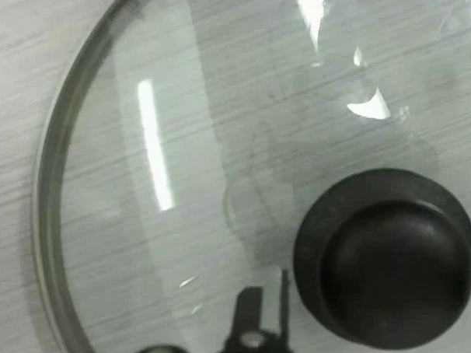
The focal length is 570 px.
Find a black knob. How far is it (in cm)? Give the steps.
Location: (386, 245)
Edges: (360, 343), (410, 172)
Apparent size = √((410 - 360)² + (343 - 172)²) = 178 px
True size ≈ 5.8 cm
Distance from the camera = focal length × true size / apparent size = 570 × 5.8 / 178 = 18.6 cm
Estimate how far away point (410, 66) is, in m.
0.208
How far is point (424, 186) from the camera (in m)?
0.186
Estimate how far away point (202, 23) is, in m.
0.206
